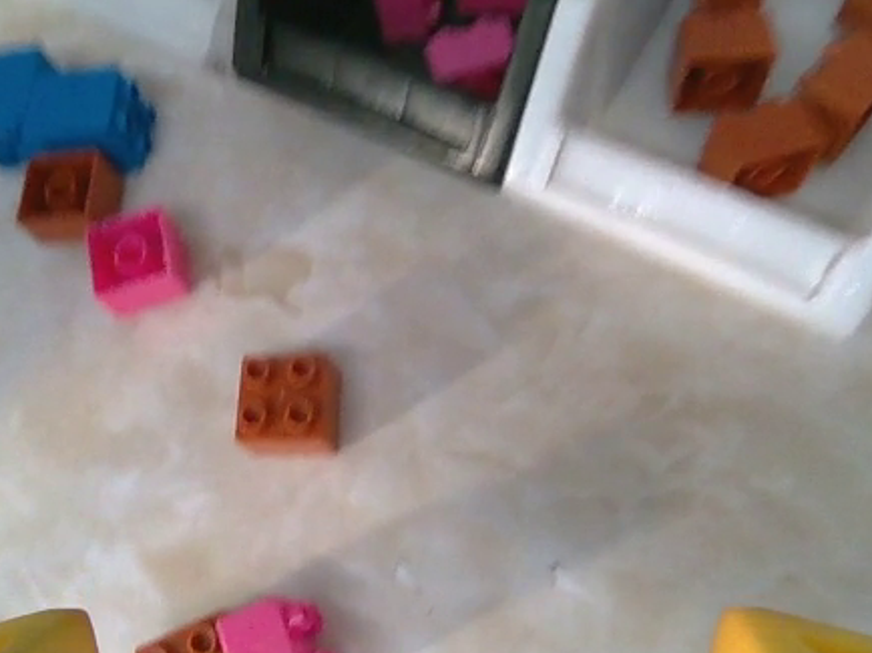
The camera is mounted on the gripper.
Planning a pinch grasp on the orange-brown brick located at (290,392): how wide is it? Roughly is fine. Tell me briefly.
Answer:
Close to 3cm.
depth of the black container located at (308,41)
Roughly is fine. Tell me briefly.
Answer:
Close to 29cm.
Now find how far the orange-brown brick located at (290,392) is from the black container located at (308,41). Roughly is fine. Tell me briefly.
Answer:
Around 13cm, point to point.
